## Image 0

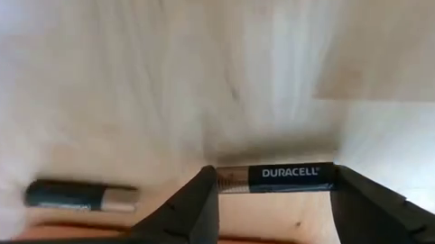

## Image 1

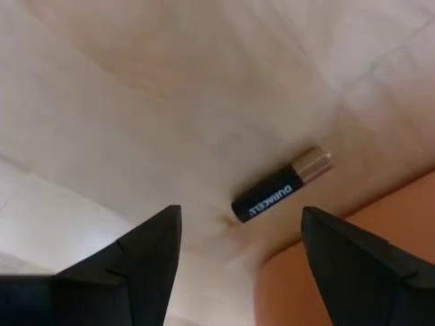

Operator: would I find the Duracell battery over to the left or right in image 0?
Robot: left
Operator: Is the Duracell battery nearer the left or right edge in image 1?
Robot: right
